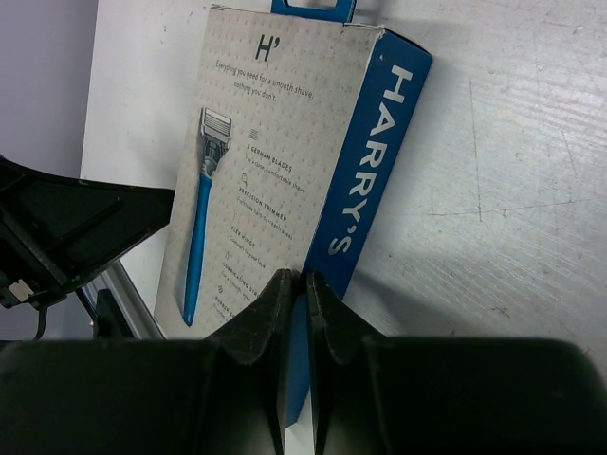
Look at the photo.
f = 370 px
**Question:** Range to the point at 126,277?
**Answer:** 38.3 centimetres.

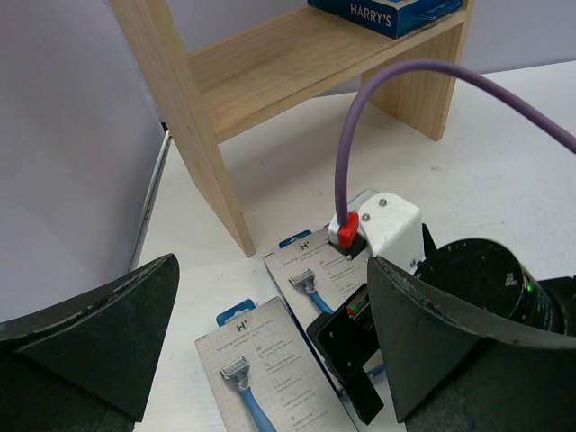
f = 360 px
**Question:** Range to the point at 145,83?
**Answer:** 72.6 centimetres.

